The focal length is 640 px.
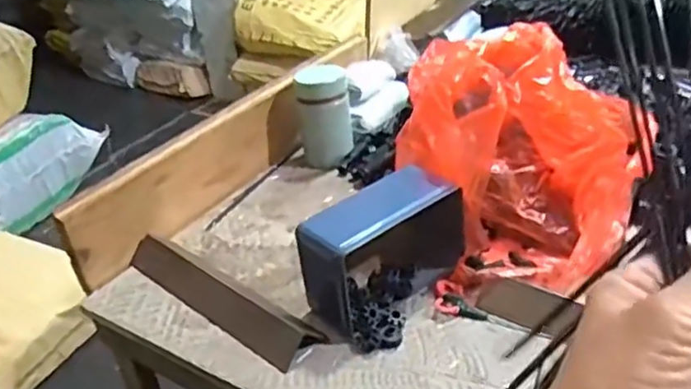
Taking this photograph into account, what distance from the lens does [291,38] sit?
278.4 centimetres

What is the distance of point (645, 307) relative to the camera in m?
0.24

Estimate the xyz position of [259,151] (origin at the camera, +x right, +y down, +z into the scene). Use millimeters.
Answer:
(-111, -55, 824)

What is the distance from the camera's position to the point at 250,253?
69.1 centimetres

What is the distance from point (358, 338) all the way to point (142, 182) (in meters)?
0.29

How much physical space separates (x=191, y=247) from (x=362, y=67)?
373mm

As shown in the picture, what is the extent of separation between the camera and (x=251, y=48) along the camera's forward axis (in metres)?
2.88

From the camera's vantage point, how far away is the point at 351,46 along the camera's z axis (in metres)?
0.95

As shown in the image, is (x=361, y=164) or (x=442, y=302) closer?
(x=442, y=302)

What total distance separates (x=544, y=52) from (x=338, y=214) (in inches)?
11.35

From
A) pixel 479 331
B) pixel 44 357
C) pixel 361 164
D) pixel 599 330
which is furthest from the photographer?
pixel 44 357

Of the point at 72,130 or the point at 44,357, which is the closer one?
the point at 44,357

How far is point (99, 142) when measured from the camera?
101.59 inches

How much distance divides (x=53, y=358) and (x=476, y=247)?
1.54 meters

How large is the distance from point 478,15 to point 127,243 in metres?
0.69

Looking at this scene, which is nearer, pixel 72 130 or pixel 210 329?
pixel 210 329

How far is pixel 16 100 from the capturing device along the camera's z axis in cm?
242.5

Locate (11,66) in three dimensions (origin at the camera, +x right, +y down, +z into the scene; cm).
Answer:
(-123.5, -47.6, 236.8)

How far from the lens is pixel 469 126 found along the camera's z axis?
0.57 metres

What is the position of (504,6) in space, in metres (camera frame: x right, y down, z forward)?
(0.273, -0.322, 1.093)

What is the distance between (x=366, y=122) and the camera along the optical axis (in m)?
0.86

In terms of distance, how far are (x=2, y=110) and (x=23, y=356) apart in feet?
3.53

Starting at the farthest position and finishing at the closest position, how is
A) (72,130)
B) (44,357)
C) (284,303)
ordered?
(72,130) > (44,357) > (284,303)
